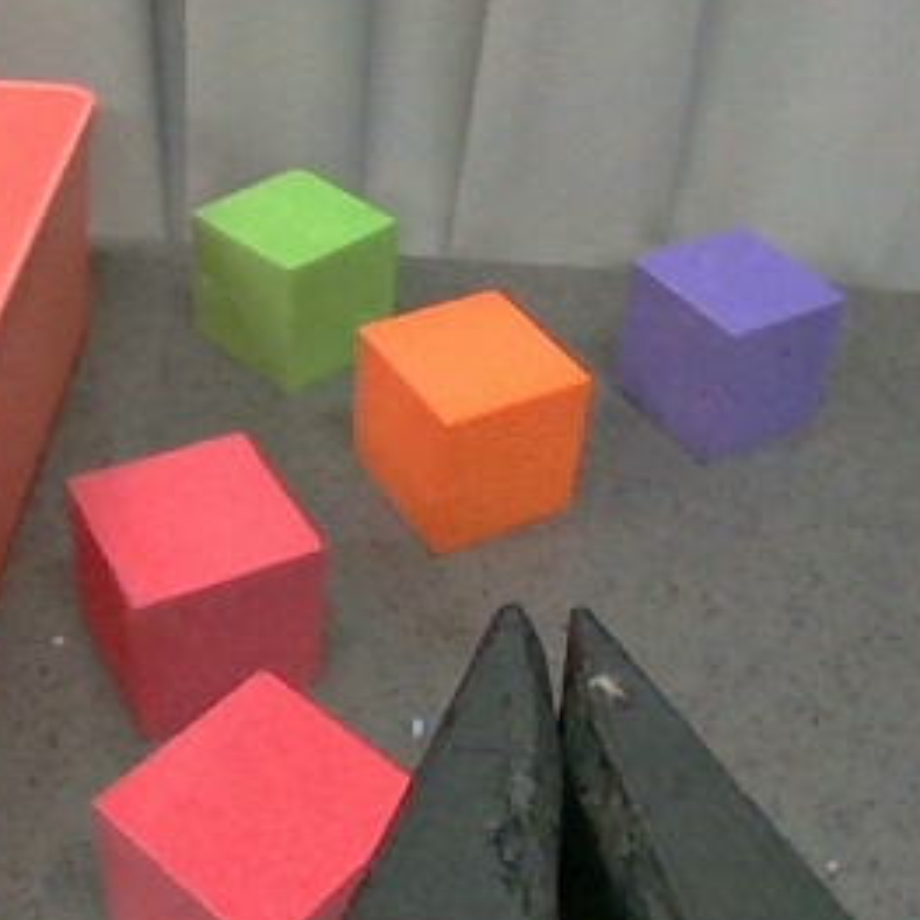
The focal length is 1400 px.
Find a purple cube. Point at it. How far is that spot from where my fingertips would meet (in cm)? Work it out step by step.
Where the fingertips would meet: pixel (538, 659), depth ≈ 10.2 cm
Purple cube: pixel (729, 330), depth ≈ 52.2 cm
Ahead = object depth − fingertip depth = 52.2 − 10.2 = 42.0 cm
Right of the fingertips ≈ 11.4 cm
Down from the fingertips ≈ -4.6 cm
Total distance = √(ahead² + right² + down²) = √(42.0² + 11.4² + (-4.6)²) = 43.8 cm
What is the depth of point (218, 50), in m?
0.606
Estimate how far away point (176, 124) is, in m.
0.656
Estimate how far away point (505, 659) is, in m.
0.091
